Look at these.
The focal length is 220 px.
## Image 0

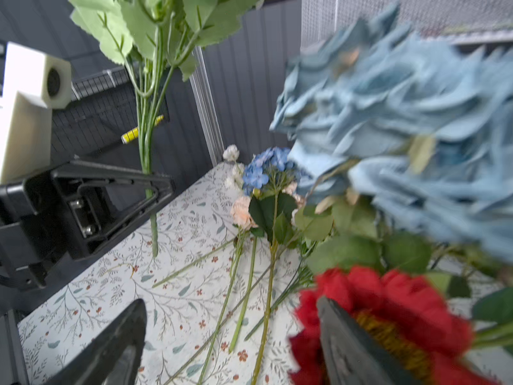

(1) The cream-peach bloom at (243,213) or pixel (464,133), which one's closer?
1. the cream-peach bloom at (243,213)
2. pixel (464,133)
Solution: 2
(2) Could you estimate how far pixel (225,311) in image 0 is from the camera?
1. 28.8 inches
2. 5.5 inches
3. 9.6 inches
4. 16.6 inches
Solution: 4
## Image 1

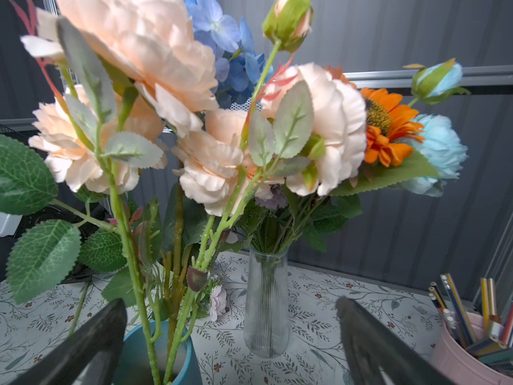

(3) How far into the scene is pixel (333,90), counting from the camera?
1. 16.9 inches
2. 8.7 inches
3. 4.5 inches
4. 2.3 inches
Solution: 3
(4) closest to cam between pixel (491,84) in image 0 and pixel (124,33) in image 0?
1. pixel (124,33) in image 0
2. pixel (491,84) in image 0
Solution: 2
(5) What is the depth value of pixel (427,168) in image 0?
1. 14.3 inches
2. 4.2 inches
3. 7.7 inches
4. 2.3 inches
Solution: 2
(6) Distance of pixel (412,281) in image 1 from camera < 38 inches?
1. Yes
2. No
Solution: 1
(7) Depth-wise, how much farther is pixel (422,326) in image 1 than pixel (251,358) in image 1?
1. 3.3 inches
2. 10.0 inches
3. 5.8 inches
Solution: 1
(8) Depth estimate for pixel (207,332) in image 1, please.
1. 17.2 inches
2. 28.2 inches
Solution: 1
